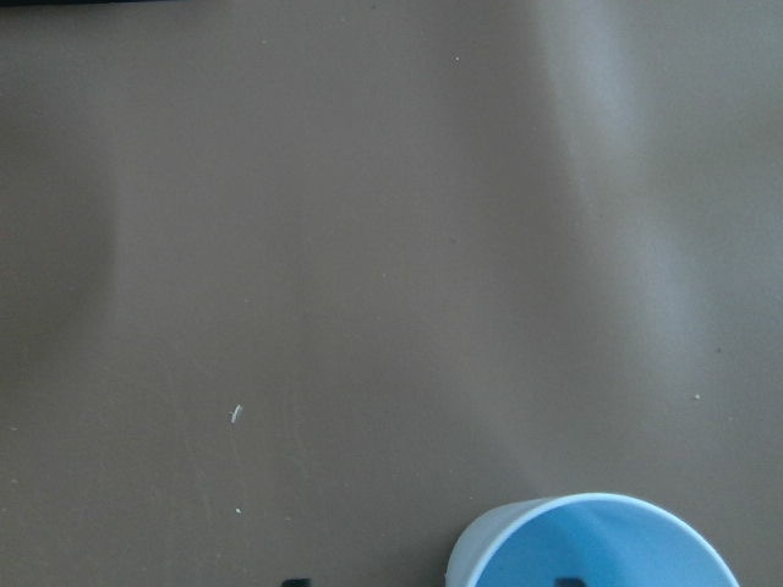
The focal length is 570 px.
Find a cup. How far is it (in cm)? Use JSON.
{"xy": [598, 544], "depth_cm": 22.0}
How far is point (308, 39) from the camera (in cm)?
27.7
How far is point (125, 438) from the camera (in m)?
0.224
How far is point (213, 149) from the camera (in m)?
0.259
